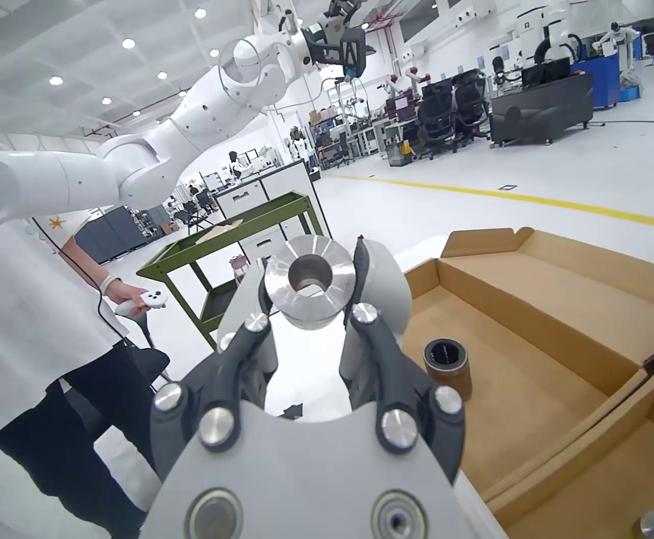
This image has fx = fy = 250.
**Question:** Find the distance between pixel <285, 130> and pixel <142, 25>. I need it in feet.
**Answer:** 10.3 ft

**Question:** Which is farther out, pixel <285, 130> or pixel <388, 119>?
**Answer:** pixel <285, 130>

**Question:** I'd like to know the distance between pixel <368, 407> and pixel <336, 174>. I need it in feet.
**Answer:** 20.3 ft

